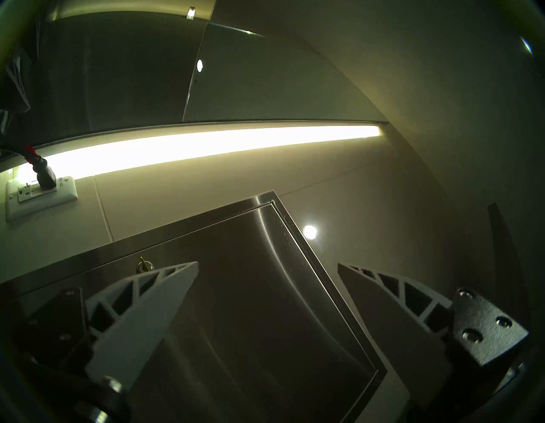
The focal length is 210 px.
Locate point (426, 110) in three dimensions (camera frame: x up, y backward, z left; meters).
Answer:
(0.592, -1.076, -0.936)

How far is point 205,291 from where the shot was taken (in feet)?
0.931

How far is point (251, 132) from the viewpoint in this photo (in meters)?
0.493

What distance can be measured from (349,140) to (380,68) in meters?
0.842

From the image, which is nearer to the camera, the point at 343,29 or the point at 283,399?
the point at 283,399

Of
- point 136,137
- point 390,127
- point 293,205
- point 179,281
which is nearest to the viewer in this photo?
point 179,281

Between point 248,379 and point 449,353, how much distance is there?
0.286 meters

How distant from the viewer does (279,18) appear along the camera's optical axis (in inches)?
59.80

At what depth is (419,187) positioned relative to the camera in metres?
0.910

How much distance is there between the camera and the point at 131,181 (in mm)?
317

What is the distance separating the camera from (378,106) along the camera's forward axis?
4.180 ft

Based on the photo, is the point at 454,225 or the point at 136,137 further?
the point at 454,225

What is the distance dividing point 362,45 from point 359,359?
167.0 centimetres

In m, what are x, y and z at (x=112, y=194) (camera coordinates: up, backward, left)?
(0.023, -0.293, 0.240)

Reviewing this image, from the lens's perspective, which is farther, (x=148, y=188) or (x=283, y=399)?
(x=148, y=188)

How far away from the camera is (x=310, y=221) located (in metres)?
0.459

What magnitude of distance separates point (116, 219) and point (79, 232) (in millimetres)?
53

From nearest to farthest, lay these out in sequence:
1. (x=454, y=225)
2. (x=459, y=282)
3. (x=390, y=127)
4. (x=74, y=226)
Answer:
1. (x=74, y=226)
2. (x=459, y=282)
3. (x=454, y=225)
4. (x=390, y=127)

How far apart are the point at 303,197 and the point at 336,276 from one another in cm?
19.0

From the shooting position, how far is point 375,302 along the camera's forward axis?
7.9 cm

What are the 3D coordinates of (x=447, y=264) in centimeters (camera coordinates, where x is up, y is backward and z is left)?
(-20.7, -68.4, -67.9)

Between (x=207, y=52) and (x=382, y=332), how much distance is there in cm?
76.1

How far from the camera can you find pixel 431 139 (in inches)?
43.67
